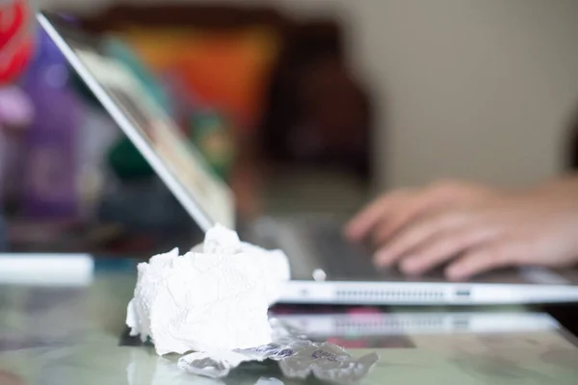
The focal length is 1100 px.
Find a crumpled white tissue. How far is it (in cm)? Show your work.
Pixel: (207, 296)
Edge pixels: (126, 321), (288, 271)
Size in pixels = √((288 − 126)² + (321 − 271)²) = 170 px
Actual size ≈ 9.6 cm
Distance = focal length × actual size / size in pixels = 1100 × 9.6 / 170 = 62.1 cm
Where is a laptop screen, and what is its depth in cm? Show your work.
Pixel: (145, 125)
Edge pixels: (45, 13), (232, 227)
Size in pixels = √((232 − 45)² + (227 − 13)²) = 284 px
Actual size ≈ 21.0 cm
Distance = focal length × actual size / size in pixels = 1100 × 21.0 / 284 = 81.3 cm
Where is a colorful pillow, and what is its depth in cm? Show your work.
Pixel: (214, 65)
Edge pixels: (121, 35), (266, 85)
Size in pixels = √((266 − 121)² + (85 − 35)²) = 153 px
Actual size ≈ 34.9 cm
Distance = focal length × actual size / size in pixels = 1100 × 34.9 / 153 = 250.9 cm
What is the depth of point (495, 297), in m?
0.71
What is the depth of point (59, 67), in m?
1.03
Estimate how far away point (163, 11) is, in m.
2.60
